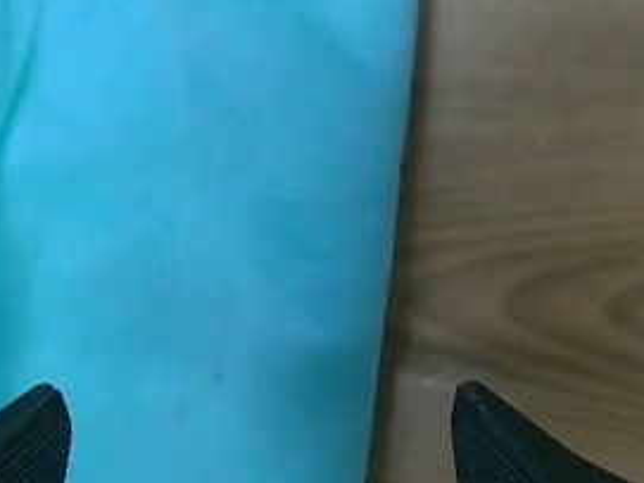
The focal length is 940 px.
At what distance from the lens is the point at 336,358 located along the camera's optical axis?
18.9cm

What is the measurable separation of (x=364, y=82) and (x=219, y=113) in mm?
33

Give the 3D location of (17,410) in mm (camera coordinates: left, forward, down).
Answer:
(44, 132, 24)

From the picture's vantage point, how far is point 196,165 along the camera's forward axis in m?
0.196

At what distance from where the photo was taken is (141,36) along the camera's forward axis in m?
0.198

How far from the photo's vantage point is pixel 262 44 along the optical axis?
18.5cm

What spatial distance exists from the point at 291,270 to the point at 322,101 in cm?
3.5

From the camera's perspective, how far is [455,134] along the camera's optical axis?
183 millimetres

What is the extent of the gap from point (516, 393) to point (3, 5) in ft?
0.456

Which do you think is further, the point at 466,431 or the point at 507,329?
the point at 507,329

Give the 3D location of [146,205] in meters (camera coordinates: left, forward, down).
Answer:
(0.038, 0.203, -0.008)

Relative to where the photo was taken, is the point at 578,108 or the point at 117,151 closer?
the point at 578,108

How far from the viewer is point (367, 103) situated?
17.8 centimetres

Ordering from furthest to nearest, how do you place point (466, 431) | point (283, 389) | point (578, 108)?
point (283, 389)
point (578, 108)
point (466, 431)

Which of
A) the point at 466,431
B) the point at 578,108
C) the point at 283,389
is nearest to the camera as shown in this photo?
the point at 466,431

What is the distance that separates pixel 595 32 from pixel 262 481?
0.113m

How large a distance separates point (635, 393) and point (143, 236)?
10.7 centimetres

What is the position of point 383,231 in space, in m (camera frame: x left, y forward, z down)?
(-0.012, 0.183, -0.002)

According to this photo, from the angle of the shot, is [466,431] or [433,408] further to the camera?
[433,408]

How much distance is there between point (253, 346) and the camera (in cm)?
19.8

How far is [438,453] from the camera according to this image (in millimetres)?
197

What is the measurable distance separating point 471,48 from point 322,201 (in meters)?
0.040

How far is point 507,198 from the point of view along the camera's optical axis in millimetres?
182
